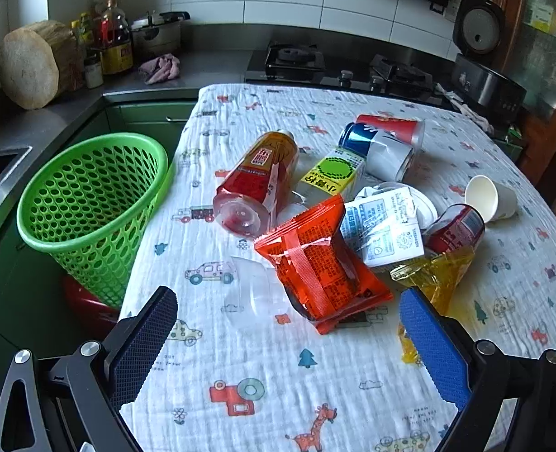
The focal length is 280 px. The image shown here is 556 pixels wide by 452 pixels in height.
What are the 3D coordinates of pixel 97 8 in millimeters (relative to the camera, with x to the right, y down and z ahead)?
(-756, -862, 688)

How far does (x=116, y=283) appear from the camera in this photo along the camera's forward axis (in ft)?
1.242

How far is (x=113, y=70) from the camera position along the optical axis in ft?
2.409

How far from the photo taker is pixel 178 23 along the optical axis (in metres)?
0.823

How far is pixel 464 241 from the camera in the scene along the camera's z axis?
0.248 metres

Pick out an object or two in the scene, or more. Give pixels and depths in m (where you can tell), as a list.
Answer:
- orange-red snack bag [323, 267]: 0.207 m
- tea bottle [258, 183]: 0.282 m
- green mesh basket [92, 208]
- flattened milk carton [382, 226]: 0.230 m

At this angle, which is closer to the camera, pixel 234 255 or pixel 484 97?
pixel 234 255

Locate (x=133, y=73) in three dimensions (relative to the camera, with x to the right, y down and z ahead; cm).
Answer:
(-51.7, -52.4, 77.7)

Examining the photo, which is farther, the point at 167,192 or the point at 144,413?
the point at 167,192

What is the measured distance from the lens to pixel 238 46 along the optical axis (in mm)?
1009

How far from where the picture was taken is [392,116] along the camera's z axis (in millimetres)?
594

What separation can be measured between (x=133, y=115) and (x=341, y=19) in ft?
3.020

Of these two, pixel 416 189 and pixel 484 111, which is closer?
pixel 416 189

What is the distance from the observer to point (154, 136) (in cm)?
77.5

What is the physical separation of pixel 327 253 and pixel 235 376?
0.130 meters

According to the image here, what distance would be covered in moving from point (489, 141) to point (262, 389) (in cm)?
80.7

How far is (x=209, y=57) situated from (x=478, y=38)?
1140mm

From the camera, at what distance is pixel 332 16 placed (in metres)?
0.922
